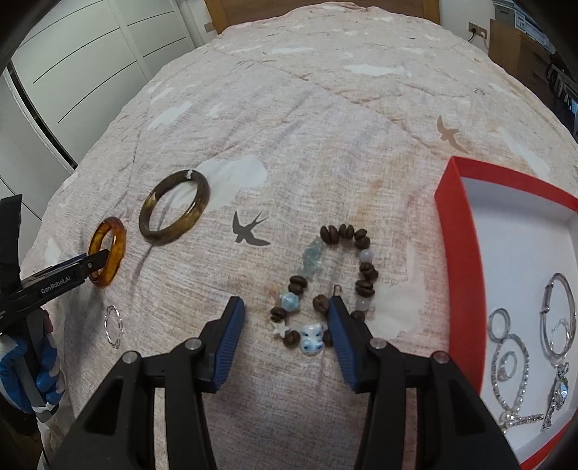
I'd like the distance from the camera to the bed located at (324, 119).
0.193 metres.
I'd like the distance from the camera to the point at (161, 79).
0.589 metres.
I'd like the distance from the camera to the red box located at (455, 253).
0.095 metres.
I'd like the distance from the camera to the point at (183, 316).
0.129 metres.
I'd like the distance from the camera to the point at (313, 137).
0.178 metres.
